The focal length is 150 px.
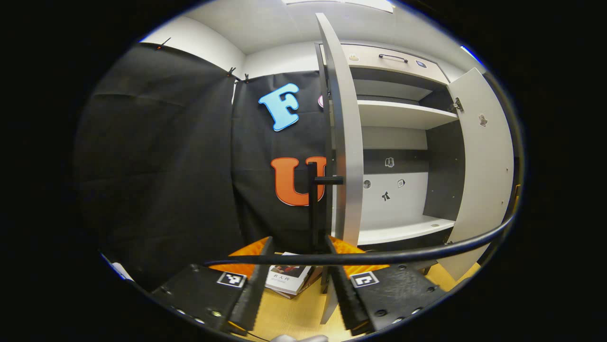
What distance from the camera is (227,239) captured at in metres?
0.697

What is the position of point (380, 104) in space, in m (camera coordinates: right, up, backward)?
(0.201, 0.195, -0.313)

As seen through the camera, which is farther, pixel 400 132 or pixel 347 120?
pixel 400 132

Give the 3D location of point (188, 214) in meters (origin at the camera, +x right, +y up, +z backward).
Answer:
(-0.490, -0.209, -0.500)

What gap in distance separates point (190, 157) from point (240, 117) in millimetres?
431

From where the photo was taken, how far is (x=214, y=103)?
62.8 centimetres

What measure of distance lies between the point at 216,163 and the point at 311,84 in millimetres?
769

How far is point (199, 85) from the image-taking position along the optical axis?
505mm

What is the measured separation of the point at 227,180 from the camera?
2.460 ft

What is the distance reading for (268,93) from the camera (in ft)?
2.705

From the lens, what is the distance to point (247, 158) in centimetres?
82.4

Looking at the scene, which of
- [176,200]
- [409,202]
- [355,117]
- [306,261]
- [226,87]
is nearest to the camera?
[306,261]

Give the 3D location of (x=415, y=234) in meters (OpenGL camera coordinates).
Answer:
(0.361, -0.222, -0.341)

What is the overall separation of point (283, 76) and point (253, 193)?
88.8 cm

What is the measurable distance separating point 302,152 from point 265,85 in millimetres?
580

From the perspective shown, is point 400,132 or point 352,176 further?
point 400,132

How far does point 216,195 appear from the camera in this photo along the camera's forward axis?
66.4cm

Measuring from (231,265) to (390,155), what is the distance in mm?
655

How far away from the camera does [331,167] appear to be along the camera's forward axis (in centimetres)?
34.4

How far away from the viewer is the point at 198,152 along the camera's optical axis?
22.61 inches

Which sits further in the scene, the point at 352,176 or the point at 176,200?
the point at 176,200

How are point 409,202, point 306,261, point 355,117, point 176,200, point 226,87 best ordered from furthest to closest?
point 226,87, point 409,202, point 176,200, point 355,117, point 306,261

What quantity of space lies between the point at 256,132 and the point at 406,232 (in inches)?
35.49
